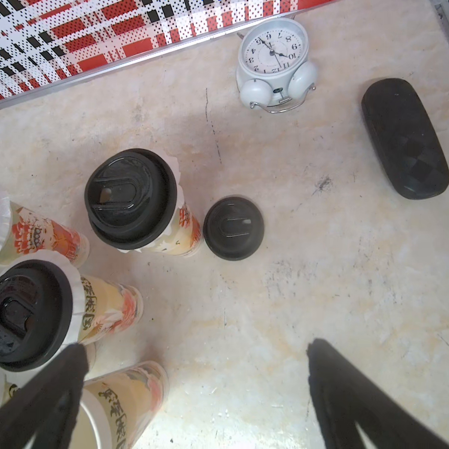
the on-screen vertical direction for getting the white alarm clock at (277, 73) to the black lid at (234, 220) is down
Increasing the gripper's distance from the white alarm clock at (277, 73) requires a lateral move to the left.
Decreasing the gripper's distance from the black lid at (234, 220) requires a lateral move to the right.
